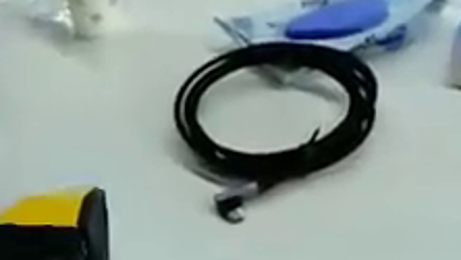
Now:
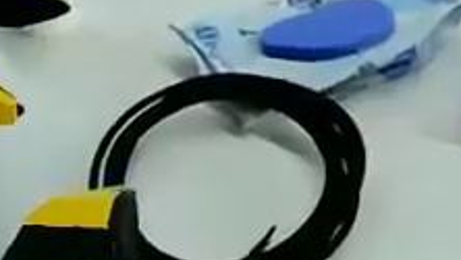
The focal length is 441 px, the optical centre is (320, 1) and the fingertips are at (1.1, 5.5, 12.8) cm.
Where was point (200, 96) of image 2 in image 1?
[247, 62]
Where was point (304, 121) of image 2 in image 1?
[330, 70]
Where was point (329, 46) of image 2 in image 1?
[338, 28]
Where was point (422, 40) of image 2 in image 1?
[410, 19]
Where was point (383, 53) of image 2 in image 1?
[381, 29]
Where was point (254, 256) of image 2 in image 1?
[309, 144]
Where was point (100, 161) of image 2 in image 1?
[179, 109]
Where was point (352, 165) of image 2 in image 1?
[368, 92]
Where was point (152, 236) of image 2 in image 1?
[227, 144]
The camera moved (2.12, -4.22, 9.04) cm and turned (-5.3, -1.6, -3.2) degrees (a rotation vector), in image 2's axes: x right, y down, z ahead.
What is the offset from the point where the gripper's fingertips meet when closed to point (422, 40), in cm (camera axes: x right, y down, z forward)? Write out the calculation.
Match in image 1: (410, 19)
Lens distortion: small
Without the rotation = (410, 19) rotated by (5.3, 1.6, 3.2) degrees = (423, -16)
Shift in y = -16 - 40 = -56 px
Pixels from centre = -16 - 1 = -17 px
Depth = (focal length × move down - pixels from centre × move ahead) / shift = (441 × (-4.22) - (-17) × 9.04) / (-56) = (-1861.02 - (-153.68)) / (-56) = -1707.34 / (-56) = 30.5 cm
Right of the camera ≈ 7.2 cm
Down from the camera ≈ 2.8 cm
Offset = (right, down, depth) - fingertips = (7.2, 2.8, 30.5) - (1.1, 5.5, 12.8) = (6.1, -2.7, 17.7) cm
Would closing now pinch that exact spot? no
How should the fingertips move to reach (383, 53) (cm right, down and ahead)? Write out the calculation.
Match in image 1: (381, 29)
Lens distortion: small
Without the rotation = (381, 29) rotated by (5.3, 1.6, 3.2) degrees = (393, -8)
Shift in y = -8 - 53 = -61 px
Pixels from centre = -8 - 1 = -9 px
Depth = (focal length × move down - pixels from centre × move ahead) / shift = (441 × (-4.22) - (-9) × 9.04) / (-61) = (-1861.02 - (-81.36)) / (-61) = -1779.66 / (-61) = 29.2 cm
Right of the camera = (x - centre x) × depth / focal length = (383 - 320) × 29.2 / 441 = 4.2 cm
Down from the camera = (y - centre y) × depth / focal length = (53 - 1) × 29.2 / 441 = 3.4 cm
Offset = (right, down, depth) - fingertips = (4.2, 3.4, 29.2) - (1.1, 5.5, 12.8) = (3.1, -2.1, 16.4) cm
Would closing now pinch that exact spot? no
